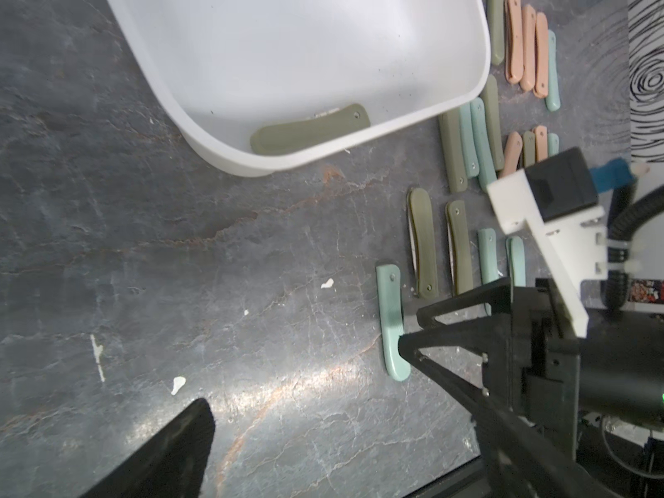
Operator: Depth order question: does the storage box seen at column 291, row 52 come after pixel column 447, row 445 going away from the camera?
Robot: No
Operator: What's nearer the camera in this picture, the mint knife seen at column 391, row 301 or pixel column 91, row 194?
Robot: Pixel column 91, row 194 is nearer the lens.
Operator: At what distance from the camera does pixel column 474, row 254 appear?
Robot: I'd estimate 30.1 centimetres.
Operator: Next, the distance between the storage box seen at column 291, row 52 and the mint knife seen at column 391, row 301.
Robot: Roughly 20.3 centimetres.
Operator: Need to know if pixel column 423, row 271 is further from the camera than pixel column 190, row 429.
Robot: Yes
